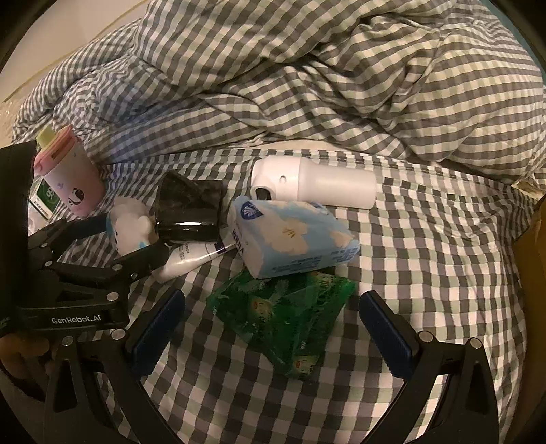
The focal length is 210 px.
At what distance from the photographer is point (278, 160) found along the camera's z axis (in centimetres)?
15.6

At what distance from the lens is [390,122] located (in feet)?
0.588

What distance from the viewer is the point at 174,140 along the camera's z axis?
239mm

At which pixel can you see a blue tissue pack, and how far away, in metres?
(290, 239), 0.106 metres

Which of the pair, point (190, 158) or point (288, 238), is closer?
point (288, 238)

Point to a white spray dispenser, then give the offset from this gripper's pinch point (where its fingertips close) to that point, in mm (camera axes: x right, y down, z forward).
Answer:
(314,188), offset (29, -66, 21)

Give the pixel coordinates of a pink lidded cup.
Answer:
[68, 171]

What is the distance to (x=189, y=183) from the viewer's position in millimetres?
154

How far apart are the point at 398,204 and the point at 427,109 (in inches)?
4.08

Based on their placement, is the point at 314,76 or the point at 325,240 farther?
the point at 314,76

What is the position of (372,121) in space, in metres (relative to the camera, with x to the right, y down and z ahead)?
(0.113, -0.122, 0.198)

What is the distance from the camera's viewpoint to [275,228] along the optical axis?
10.6 centimetres

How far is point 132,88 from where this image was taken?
174mm

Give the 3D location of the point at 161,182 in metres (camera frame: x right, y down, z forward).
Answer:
(-0.084, -0.035, 0.141)

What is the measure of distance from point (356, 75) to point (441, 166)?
5.19 inches

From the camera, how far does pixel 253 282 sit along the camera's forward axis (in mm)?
119

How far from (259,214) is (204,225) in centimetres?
5.0

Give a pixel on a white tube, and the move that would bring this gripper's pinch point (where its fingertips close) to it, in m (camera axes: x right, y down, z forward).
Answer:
[191,260], offset (-0.062, -0.013, 0.019)

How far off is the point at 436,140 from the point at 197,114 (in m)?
0.273

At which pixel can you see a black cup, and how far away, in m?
(191, 212), 0.139 m

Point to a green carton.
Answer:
(44, 198)

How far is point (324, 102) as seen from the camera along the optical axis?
0.651 feet

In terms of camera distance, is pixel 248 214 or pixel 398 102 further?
pixel 398 102
